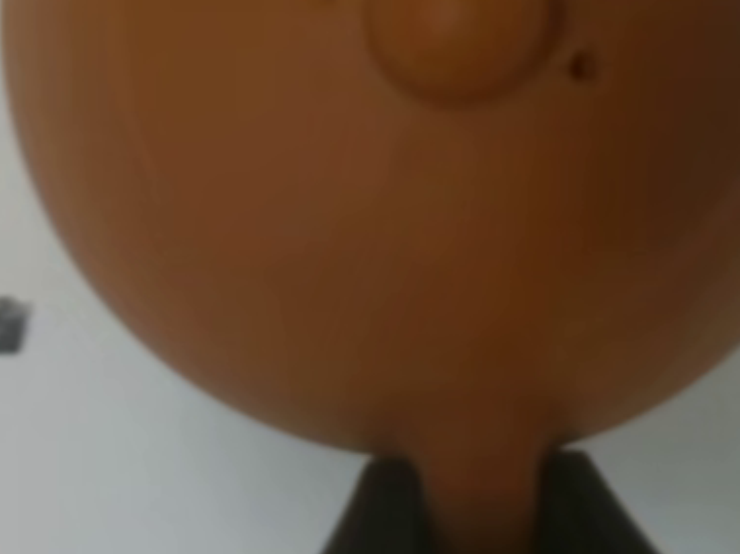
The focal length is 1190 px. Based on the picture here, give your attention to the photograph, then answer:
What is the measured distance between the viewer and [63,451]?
0.215 meters

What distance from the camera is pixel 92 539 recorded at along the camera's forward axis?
0.216m

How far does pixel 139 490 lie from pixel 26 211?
0.053 metres

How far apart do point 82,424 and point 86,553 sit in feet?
0.073

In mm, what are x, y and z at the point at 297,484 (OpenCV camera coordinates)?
(-13, 38, 223)

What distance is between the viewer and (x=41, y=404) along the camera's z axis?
214mm

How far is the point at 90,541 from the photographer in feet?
0.708

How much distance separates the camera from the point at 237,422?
0.726 ft

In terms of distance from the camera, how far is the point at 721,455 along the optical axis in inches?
9.46

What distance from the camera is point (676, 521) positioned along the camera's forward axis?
0.782 ft

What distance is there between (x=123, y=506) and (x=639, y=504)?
0.324 ft

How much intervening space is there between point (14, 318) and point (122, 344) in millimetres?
19

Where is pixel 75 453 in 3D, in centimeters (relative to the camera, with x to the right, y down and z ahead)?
(-5.2, 3.1, 21.5)

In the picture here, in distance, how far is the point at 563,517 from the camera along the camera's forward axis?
0.331 feet

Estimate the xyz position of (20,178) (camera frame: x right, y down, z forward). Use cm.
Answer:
(-6.1, -1.8, 21.3)

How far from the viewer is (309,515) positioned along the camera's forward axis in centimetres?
22.4
